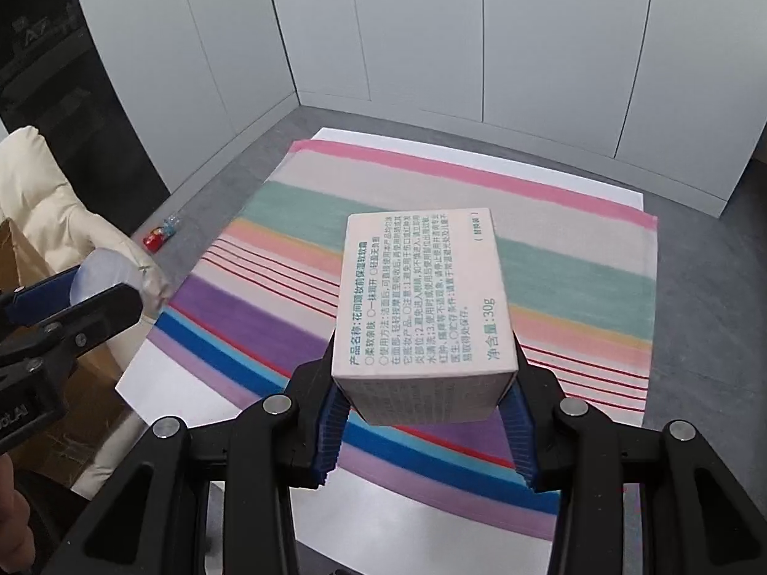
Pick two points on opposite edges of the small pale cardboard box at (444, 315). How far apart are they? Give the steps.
Physical size ≈ 4.1 cm
Edges: (336, 320), (508, 313)
Size in the image = √((508 - 336)² + (320 - 313)²) = 172 px
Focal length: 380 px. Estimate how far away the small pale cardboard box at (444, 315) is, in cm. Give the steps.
Depth = focal length × physical size / size in the image = 380 × 4.1 / 172 = 9.1 cm
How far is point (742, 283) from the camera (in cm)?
83.6
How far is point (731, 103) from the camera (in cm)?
74.3
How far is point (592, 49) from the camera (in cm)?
88.5
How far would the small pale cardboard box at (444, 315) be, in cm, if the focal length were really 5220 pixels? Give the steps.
Depth = focal length × physical size / size in the image = 5220 × 4.1 / 172 = 124.4 cm
